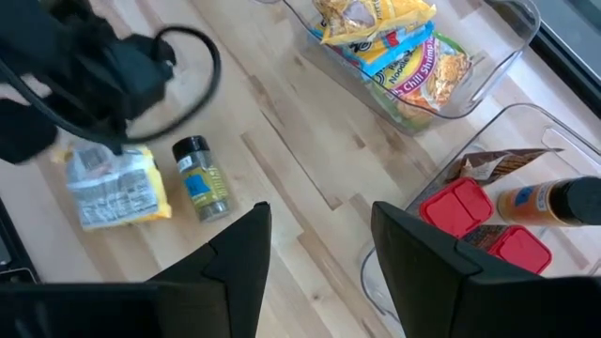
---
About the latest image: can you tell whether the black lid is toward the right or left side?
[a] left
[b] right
[a] left
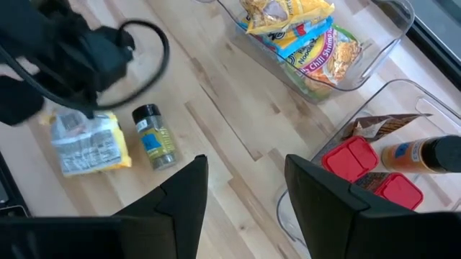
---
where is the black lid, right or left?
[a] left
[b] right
[a] left
